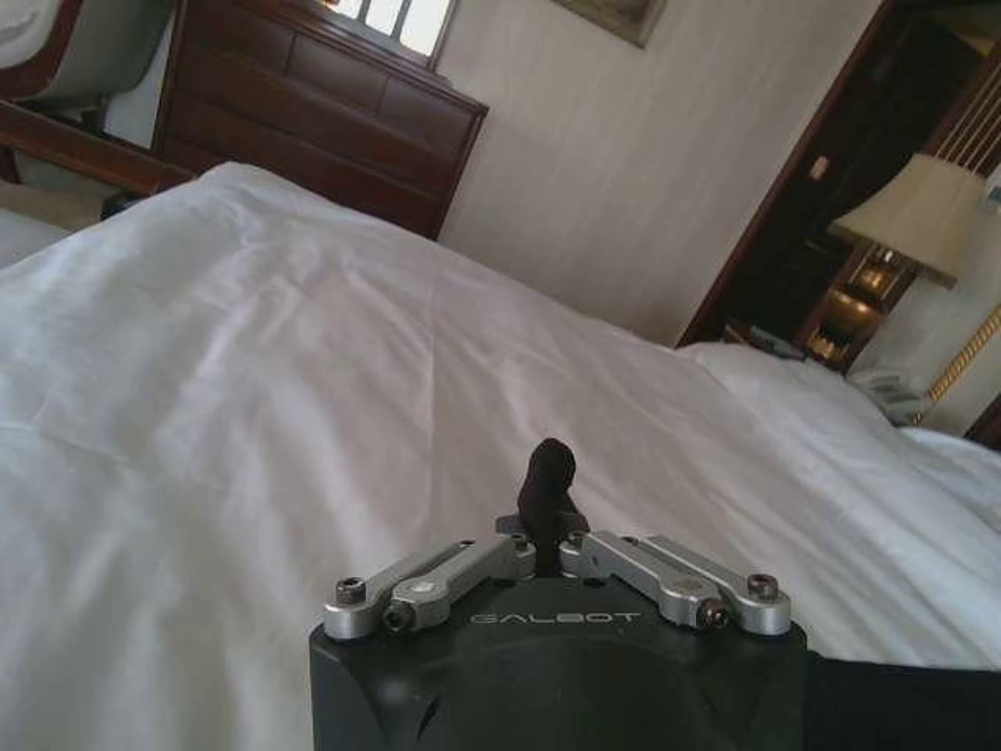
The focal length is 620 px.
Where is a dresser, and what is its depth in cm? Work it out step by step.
Pixel: (272, 89)
Edges: (169, 61), (472, 147)
Apparent size = sqrt((472 - 169)^2 + (147 - 61)^2) = 315 px
Actual size: about 115.2 cm
Distance from the camera = focal length * actual size / apparent size = 620 * 115.2 / 315 = 226.7 cm
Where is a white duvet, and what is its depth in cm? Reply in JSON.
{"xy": [266, 395], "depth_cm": 53.2}
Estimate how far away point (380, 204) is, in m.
2.561
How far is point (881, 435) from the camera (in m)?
1.131
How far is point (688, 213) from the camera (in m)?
3.243
